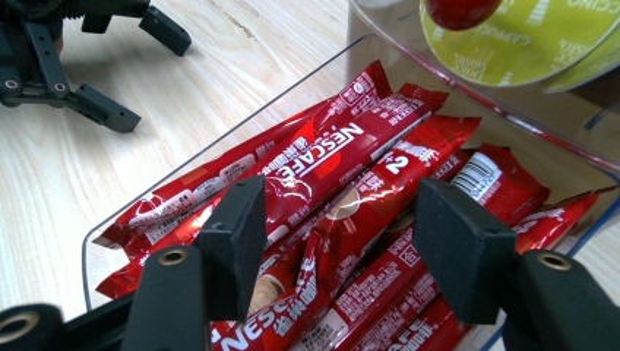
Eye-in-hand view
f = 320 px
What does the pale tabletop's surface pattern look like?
It has a light wood-grain pattern.
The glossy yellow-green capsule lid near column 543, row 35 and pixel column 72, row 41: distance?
38.9 cm.
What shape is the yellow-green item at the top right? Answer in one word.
Round
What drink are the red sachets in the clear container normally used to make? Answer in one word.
Coffee
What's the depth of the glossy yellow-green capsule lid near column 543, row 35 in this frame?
8.5 cm.
